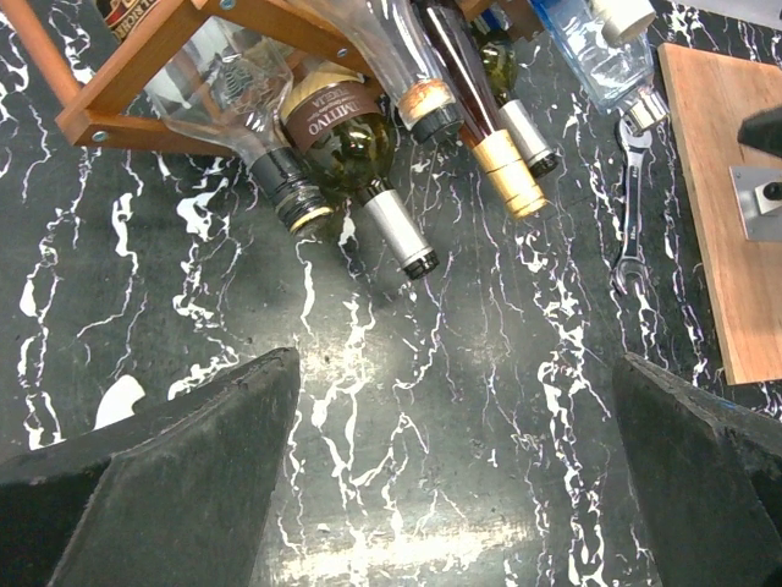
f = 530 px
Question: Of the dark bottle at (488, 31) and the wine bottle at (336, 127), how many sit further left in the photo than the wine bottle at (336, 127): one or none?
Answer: None

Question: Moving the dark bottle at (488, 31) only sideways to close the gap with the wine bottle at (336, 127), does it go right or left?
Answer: Left

